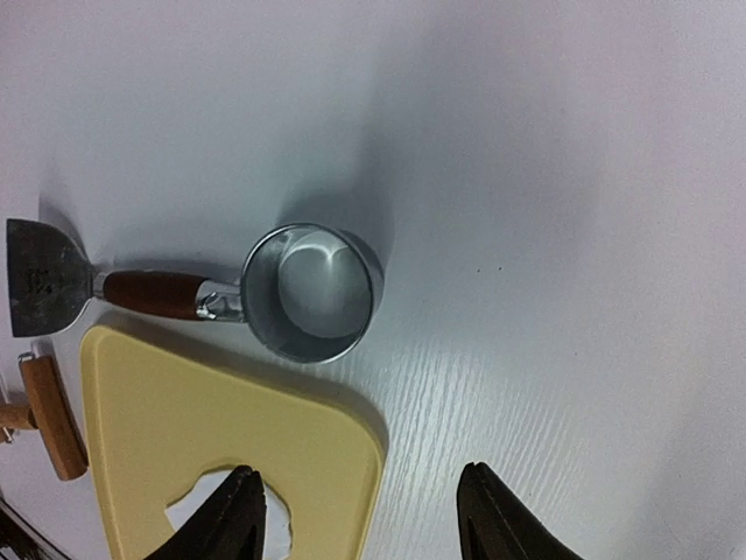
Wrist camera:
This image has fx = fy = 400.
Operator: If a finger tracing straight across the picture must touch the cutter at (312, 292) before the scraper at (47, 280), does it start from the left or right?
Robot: Right.
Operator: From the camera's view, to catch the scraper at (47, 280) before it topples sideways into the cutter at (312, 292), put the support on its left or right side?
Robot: Right.
